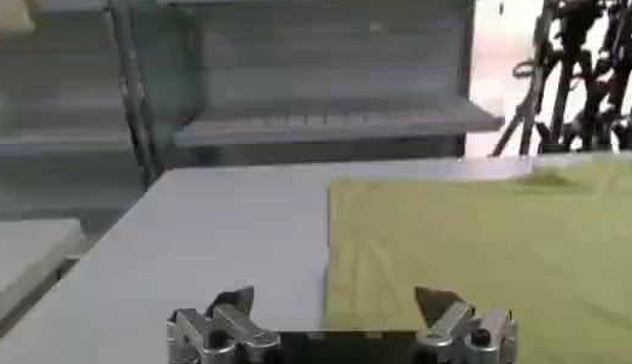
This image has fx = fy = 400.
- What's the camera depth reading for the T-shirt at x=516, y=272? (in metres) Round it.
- 0.4 meters
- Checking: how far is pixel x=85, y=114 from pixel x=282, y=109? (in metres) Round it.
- 0.7 meters
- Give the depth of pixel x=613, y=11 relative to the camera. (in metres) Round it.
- 1.0 meters
